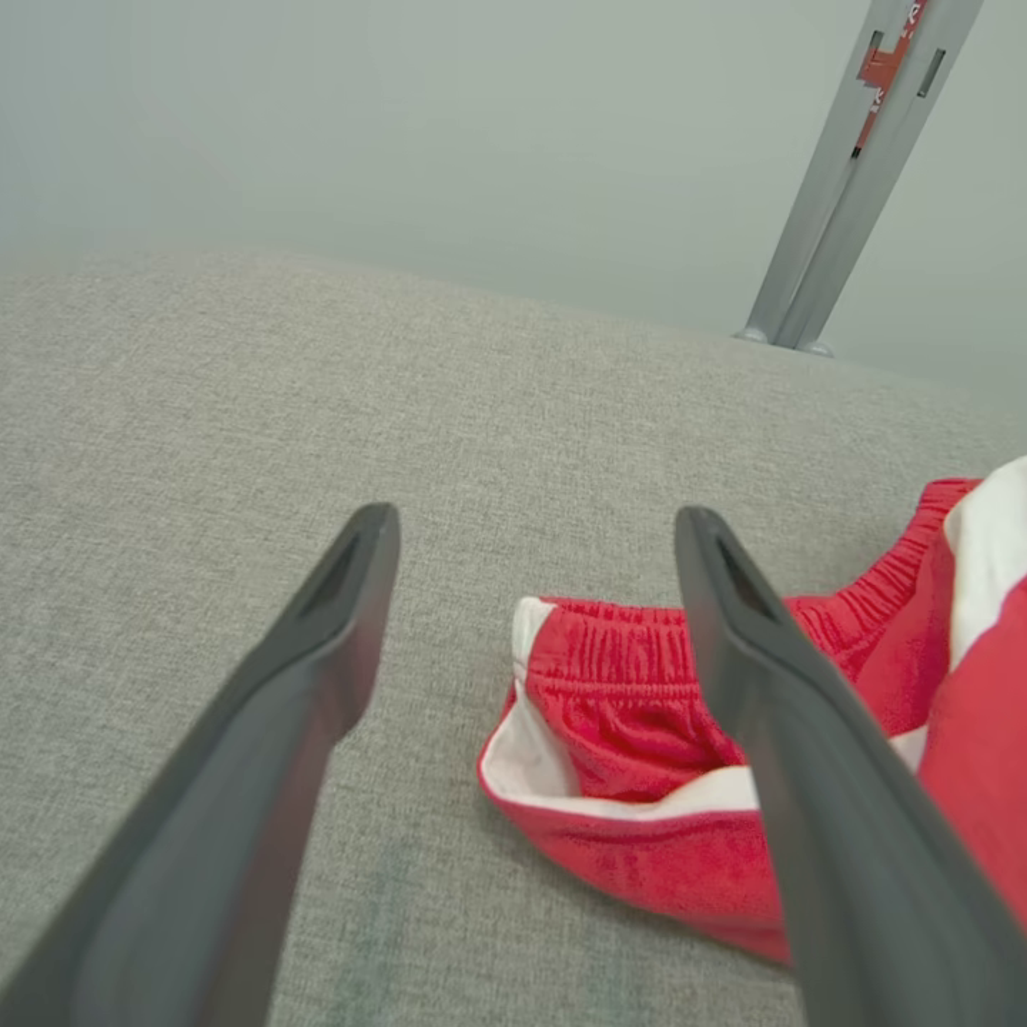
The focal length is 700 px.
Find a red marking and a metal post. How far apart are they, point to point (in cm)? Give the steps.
Red marking: pixel (883, 63), depth ≈ 54.2 cm
Metal post: pixel (846, 200), depth ≈ 61.1 cm
Offset across the image ≈ 8.3 cm
Depth offset = 61.1 − 54.2 = 6.9 cm
Total distance = √(offset across the image² + depth offset²) = √(8.3² + 6.9²) = 10.8 cm
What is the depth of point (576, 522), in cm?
24.5
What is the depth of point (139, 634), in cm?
19.2
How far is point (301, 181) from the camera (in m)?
0.67
